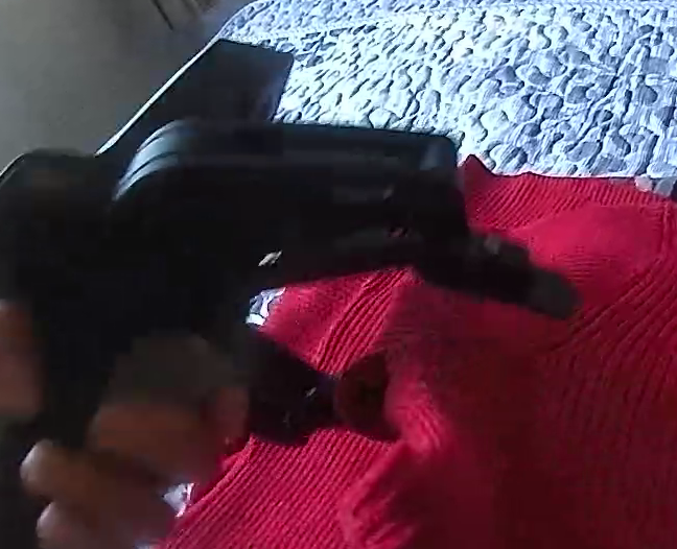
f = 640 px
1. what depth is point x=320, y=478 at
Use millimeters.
Approx. 268 mm
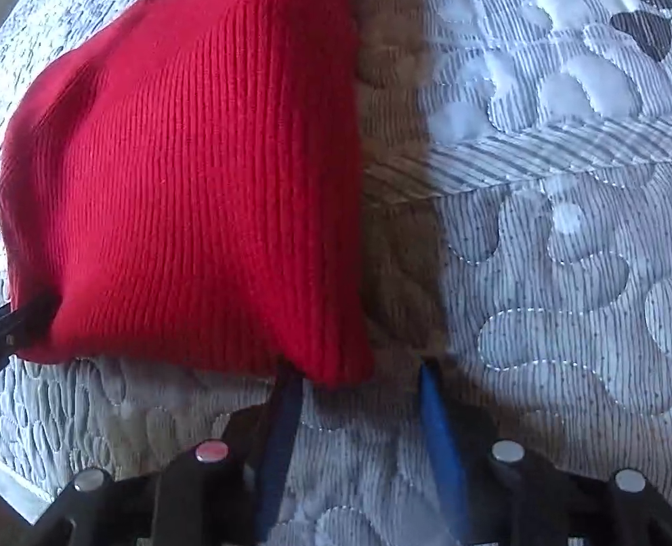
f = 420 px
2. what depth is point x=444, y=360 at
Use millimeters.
Approx. 114 mm
